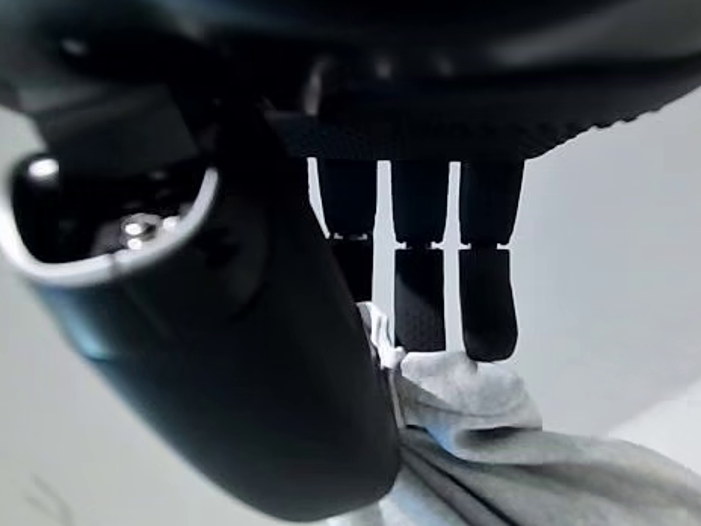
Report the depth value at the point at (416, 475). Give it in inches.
4.6

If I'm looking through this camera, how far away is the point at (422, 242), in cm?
13.6

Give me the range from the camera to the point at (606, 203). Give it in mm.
523

